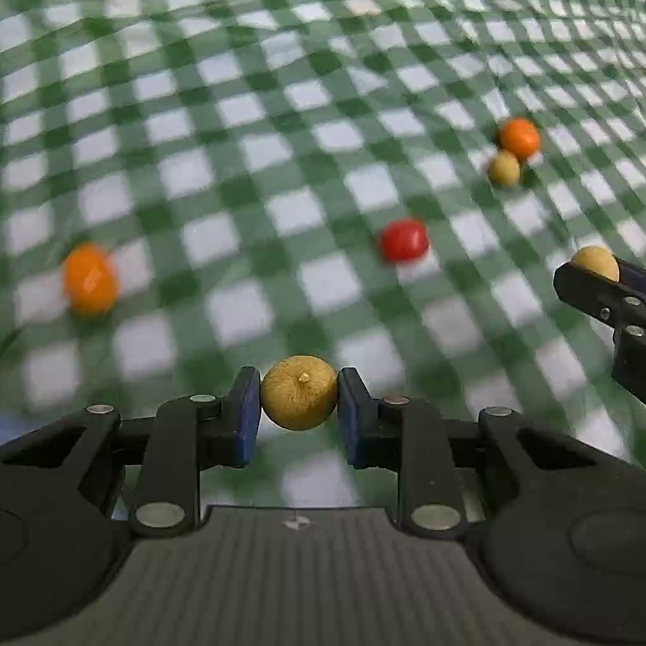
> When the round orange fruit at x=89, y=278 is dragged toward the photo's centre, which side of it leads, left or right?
right
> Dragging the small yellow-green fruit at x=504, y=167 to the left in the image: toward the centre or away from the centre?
toward the centre
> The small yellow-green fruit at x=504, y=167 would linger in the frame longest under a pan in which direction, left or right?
right
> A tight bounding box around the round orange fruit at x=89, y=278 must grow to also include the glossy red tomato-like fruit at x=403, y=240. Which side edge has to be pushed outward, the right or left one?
right
